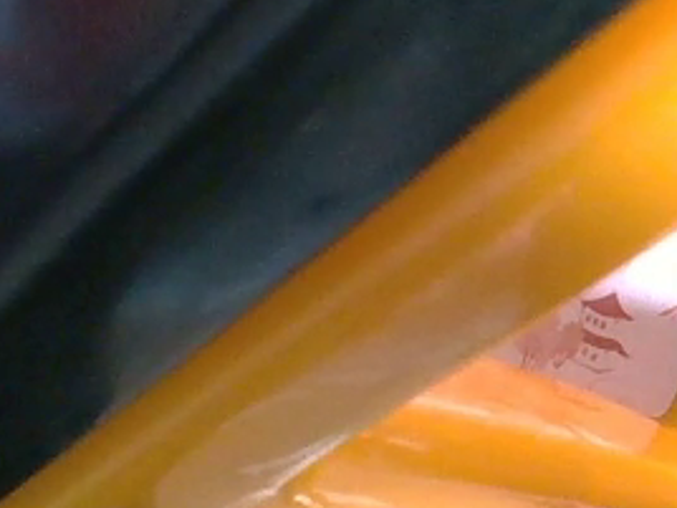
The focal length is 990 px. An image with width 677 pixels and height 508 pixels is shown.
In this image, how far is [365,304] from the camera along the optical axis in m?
0.05

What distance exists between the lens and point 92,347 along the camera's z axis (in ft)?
0.19

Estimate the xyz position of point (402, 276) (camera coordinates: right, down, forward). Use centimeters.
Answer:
(0.3, 0.1, 5.0)

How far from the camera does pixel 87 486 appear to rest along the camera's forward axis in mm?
66

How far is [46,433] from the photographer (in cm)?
6.3

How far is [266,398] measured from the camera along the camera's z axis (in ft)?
0.19

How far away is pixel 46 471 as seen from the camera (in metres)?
0.07

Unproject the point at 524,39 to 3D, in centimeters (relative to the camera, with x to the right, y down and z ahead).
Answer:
(0.8, -0.9, 4.1)

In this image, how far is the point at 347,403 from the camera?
59mm

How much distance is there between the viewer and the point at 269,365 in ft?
0.18

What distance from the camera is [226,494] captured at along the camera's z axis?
0.223 ft

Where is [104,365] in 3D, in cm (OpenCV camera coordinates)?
(-1.3, 0.6, 5.8)
